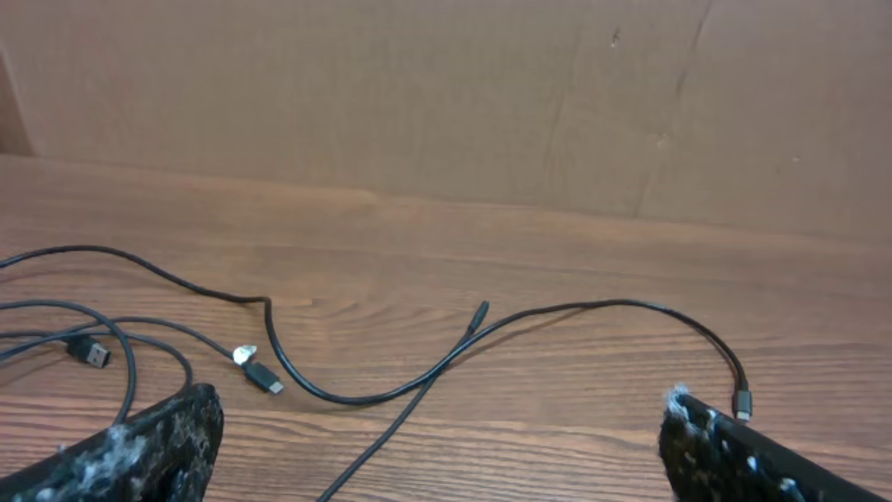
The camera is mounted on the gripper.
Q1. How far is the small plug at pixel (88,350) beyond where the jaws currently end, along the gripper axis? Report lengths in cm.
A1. Close to 17.0 centimeters.

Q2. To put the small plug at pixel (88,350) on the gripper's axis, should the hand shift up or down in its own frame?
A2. In gripper coordinates, the vertical direction toward the small plug at pixel (88,350) is down.

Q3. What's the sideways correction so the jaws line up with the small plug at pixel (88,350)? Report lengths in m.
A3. Roughly 0.241 meters to the left for the small plug at pixel (88,350).

